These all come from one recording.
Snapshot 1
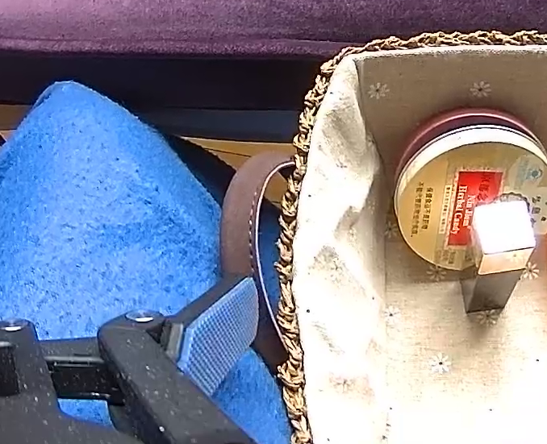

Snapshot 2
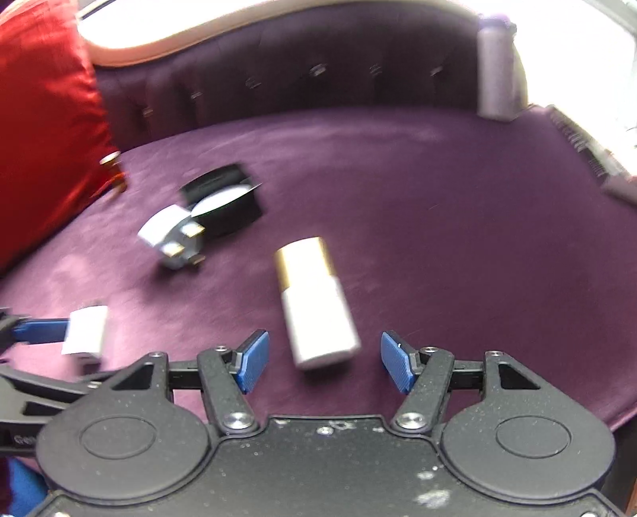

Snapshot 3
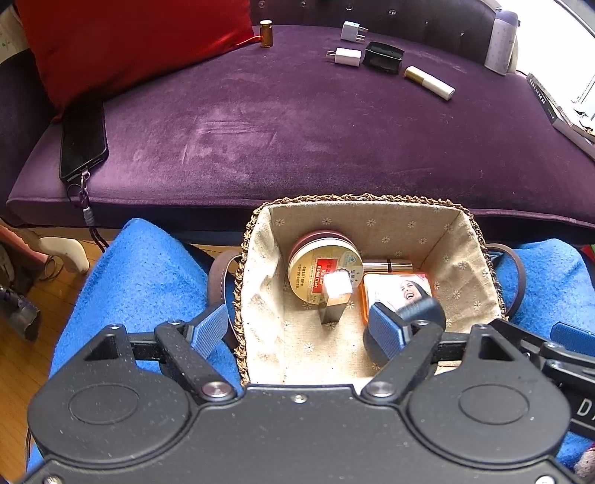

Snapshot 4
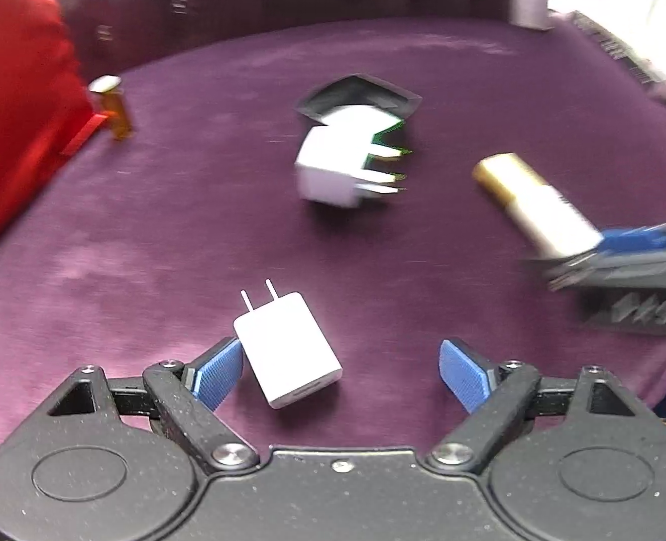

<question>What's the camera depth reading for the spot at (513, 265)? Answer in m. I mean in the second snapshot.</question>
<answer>It's about 0.198 m away.</answer>
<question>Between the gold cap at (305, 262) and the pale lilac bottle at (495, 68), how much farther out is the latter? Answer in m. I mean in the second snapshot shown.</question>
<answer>About 0.141 m further away.</answer>
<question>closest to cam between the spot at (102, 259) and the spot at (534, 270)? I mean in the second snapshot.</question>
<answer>the spot at (534, 270)</answer>
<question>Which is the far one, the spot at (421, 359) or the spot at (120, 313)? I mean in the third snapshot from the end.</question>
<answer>That's the spot at (120, 313).</answer>
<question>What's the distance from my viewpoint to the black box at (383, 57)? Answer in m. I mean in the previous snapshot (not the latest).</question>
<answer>0.354 m from the camera.</answer>
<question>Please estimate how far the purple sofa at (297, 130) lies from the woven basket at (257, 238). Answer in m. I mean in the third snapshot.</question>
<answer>approx 0.137 m</answer>
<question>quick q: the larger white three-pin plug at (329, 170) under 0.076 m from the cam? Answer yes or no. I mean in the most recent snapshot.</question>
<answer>No</answer>
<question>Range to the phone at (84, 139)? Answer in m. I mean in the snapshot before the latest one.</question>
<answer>Somewhere near 0.275 m.</answer>
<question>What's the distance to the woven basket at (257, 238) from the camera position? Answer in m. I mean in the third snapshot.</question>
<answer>About 0.242 m from the camera.</answer>
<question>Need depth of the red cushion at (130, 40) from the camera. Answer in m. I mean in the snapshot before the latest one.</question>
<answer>I'd say 0.275 m.</answer>
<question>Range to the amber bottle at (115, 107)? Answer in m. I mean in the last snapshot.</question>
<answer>0.240 m or so.</answer>
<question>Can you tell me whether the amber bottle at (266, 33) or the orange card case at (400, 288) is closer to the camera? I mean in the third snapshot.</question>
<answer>It looks like the orange card case is nearer.</answer>
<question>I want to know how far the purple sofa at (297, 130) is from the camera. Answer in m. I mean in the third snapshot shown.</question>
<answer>That's 0.294 m.</answer>
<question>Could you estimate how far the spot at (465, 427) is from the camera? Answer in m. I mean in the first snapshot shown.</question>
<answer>Close to 0.258 m.</answer>
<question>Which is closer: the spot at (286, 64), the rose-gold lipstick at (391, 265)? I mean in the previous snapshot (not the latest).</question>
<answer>The rose-gold lipstick at (391, 265) is in front.</answer>
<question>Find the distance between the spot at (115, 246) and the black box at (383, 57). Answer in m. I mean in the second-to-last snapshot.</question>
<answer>Just about 0.438 m.</answer>
